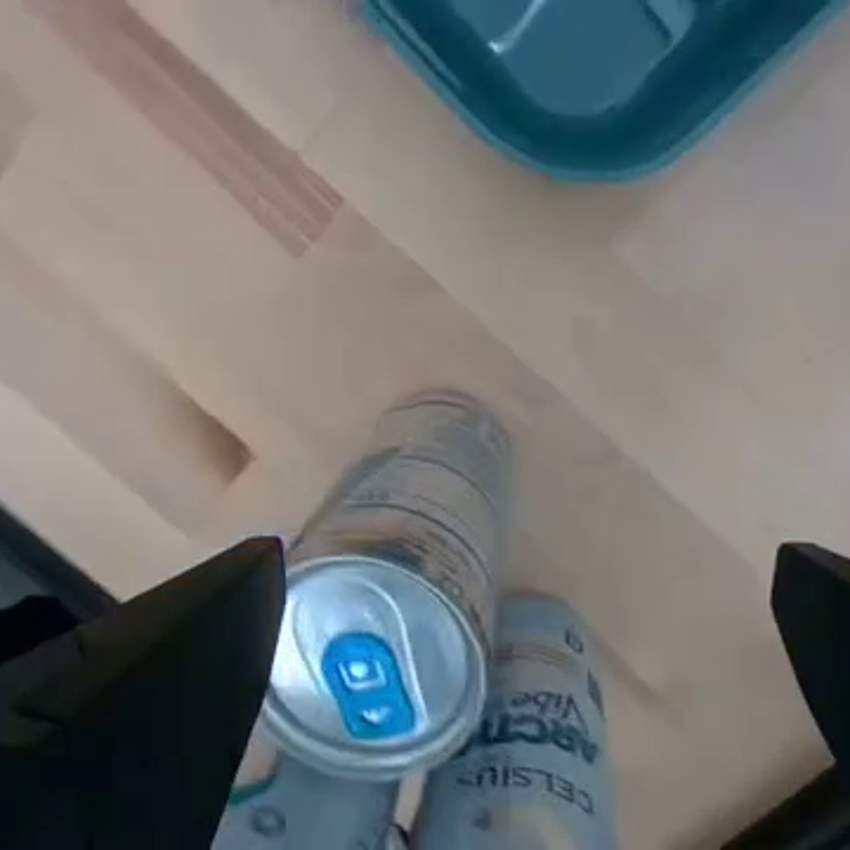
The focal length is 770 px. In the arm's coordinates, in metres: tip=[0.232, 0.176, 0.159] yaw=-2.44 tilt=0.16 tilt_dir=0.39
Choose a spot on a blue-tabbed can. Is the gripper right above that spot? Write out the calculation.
Blue-tabbed can: at (374, 624)
Going straight down, the gripper lands at: (559, 339)
Offset right in the image ≈ -0.030 m
Offset up in the image ≈ -0.029 m
Image right, in the arm's axes = (cos(yaw), sin(yaw)) = (cos(-2.44), sin(-2.44)) = (-0.764, -0.645)
Image up, in the arm's axes = (-sin(yaw), cos(yaw)) = (0.645, -0.764)
Move = offset right × image right + offset up × image up = -0.030 × (-0.764, -0.645) + (-0.029) × (0.645, -0.764) = (0.004, 0.042) m
New position = tip + move = (0.232, 0.176) + (0.004, 0.042) = (0.236, 0.218) m
Distance to move = √(0.004² + 0.042²) = 0.042 m
Lined up (within 0.02 m)? 0.042 ≥ 0.02, so no
